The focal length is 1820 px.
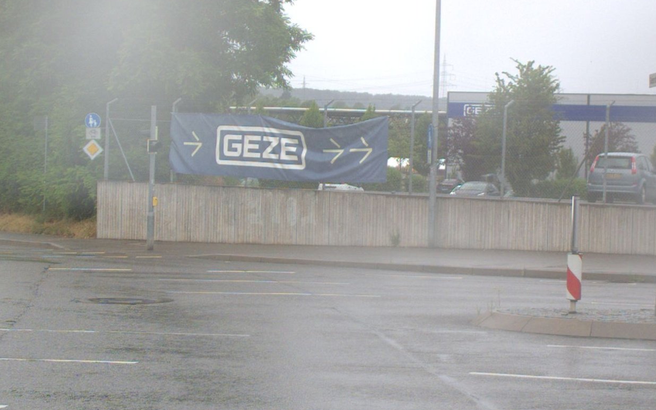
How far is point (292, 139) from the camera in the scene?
141 ft

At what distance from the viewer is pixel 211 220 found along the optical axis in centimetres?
4461

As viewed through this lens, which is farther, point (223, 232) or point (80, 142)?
point (80, 142)

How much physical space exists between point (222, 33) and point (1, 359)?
34916mm

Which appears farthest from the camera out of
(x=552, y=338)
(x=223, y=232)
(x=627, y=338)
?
(x=223, y=232)

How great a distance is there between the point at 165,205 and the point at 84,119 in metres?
14.1

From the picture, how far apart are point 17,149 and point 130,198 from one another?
1935 centimetres

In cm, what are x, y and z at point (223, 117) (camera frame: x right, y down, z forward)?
(-257, -213, 4439)

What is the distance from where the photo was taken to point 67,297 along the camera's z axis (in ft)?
78.6

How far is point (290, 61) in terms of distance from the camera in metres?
49.7

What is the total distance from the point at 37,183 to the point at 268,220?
2028cm

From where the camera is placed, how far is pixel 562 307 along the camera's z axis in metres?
21.0

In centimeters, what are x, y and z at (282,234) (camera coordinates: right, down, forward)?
(-109, 70, 4301)

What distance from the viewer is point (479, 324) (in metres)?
20.1

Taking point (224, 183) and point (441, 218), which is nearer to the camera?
point (441, 218)

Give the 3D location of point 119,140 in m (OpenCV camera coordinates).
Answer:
(-5.44, -1.67, 47.35)

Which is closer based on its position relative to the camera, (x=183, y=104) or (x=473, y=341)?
(x=473, y=341)

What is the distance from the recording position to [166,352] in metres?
16.4

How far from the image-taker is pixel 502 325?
19.8 metres

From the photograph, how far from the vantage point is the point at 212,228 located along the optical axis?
146ft

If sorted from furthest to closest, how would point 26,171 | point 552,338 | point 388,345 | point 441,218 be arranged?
point 26,171 → point 441,218 → point 552,338 → point 388,345

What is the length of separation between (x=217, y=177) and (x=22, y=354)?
33.4 m

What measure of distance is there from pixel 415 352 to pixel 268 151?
27122 millimetres
